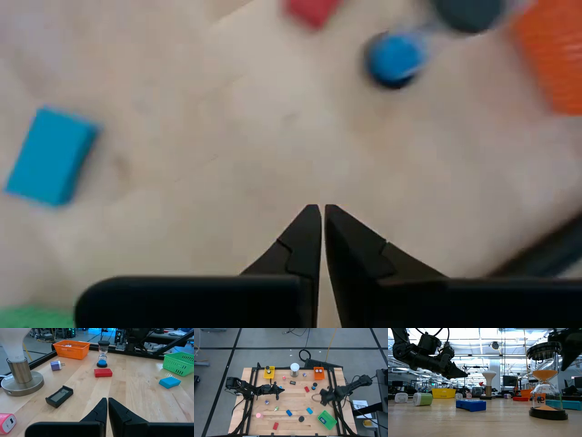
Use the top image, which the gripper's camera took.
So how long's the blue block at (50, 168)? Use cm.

6.1 centimeters.

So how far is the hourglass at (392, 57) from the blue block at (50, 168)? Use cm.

25.1 centimeters.

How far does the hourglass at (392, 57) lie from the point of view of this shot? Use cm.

21.4 centimeters.

